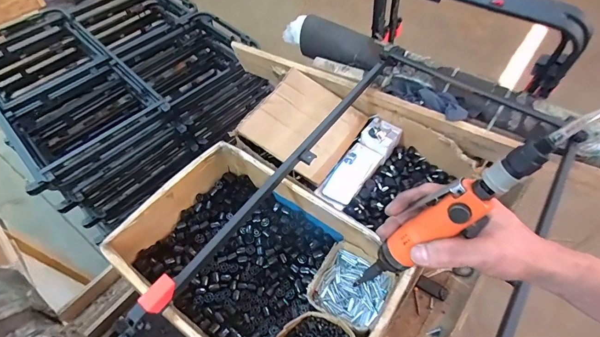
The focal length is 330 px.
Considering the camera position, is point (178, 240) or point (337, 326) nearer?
point (337, 326)

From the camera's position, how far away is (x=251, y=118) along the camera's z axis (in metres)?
0.881

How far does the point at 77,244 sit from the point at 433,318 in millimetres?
1635

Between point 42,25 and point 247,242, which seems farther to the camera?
point 42,25

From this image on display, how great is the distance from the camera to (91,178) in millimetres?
1281

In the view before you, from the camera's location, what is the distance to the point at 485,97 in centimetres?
82.2

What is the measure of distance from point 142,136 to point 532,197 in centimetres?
132.7

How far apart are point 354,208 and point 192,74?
5.151ft

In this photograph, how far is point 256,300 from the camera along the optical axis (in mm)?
736

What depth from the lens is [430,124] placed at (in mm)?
856

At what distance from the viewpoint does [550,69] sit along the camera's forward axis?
0.841m

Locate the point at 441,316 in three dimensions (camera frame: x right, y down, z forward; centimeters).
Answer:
(33.0, 34.7, 76.2)

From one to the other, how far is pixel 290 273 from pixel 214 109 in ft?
3.949

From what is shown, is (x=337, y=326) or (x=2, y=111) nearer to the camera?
(x=337, y=326)

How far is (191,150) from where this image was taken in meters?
1.498

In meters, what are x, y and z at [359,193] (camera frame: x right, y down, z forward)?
(0.151, 0.063, 0.837)

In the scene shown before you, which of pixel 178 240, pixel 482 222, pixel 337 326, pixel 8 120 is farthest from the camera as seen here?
pixel 8 120

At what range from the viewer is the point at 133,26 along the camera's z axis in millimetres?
2067

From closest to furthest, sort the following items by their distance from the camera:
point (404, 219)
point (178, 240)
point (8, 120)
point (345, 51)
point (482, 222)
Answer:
point (482, 222), point (404, 219), point (178, 240), point (345, 51), point (8, 120)

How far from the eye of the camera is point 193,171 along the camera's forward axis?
77.0 cm

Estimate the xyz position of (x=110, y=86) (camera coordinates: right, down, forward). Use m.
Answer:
(-0.931, -0.402, 1.647)

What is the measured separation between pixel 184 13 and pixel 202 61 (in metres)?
0.266

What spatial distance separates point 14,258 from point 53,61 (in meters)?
1.434
